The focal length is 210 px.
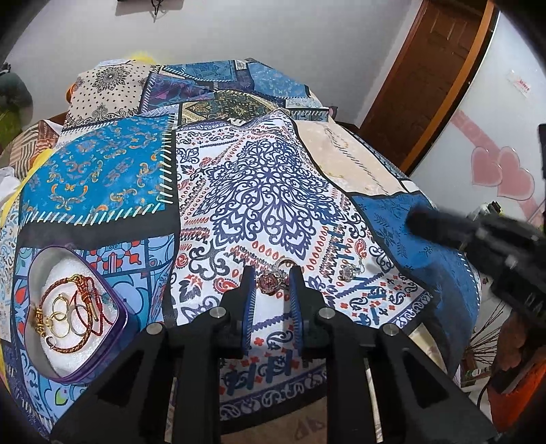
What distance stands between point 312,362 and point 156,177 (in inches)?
8.46

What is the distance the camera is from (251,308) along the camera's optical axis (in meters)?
0.092

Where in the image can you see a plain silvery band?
(284,262)

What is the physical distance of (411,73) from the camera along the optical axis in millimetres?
1190

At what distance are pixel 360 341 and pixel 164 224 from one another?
172 mm

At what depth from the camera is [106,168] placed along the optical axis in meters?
0.178

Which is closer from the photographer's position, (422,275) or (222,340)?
(222,340)

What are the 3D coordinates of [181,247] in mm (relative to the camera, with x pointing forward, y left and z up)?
(141, 67, -20)

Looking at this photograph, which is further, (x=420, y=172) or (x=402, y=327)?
(x=420, y=172)

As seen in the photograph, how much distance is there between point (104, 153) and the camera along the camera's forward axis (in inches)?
7.44

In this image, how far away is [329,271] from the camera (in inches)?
5.47

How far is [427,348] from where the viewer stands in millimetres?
87

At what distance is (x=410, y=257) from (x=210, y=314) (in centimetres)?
17.2

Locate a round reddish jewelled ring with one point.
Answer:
[269,283]

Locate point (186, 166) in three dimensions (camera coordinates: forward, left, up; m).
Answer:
(0.218, 0.099, 0.060)

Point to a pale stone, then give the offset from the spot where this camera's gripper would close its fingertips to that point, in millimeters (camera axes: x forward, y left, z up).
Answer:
(348, 273), offset (11, -54, -4)

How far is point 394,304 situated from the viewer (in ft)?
0.388

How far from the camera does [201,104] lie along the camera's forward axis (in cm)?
35.1

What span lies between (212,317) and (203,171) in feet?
0.534

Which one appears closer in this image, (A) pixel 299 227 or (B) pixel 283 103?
(A) pixel 299 227
